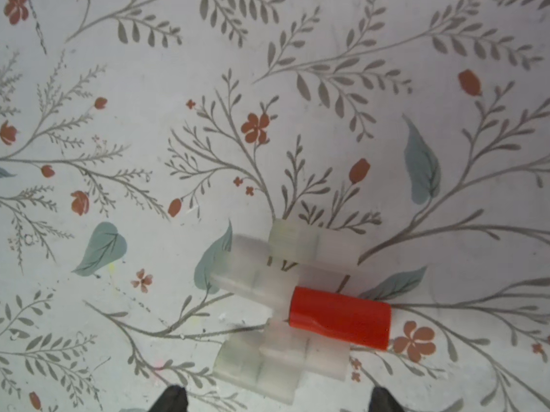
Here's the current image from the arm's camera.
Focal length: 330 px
Q1. With a gradient filter shading the upper part of the frame, which of the red cap at [353, 320] or the pale translucent pen cap at [326, 249] receives heavier shading?
A1. the pale translucent pen cap

Q2. In image coordinates where y increases downward, which object has the bigger y value: the red cap at [353, 320] or the pale translucent pen cap at [326, 249]?
A2. the red cap

